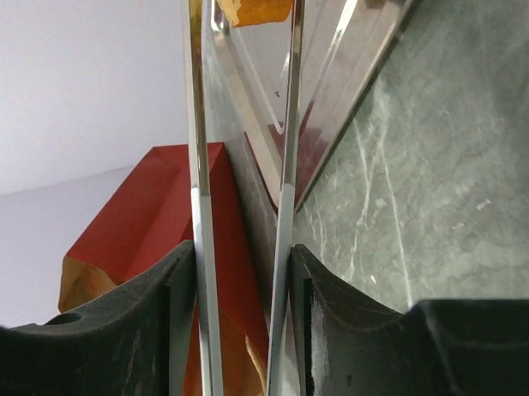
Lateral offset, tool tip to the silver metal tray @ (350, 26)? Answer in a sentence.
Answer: For the fingers to line up with the silver metal tray @ (350, 26), the hand should shift 5.0 centimeters to the right.
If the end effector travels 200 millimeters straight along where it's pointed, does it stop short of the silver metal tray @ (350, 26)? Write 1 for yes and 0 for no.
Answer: 0
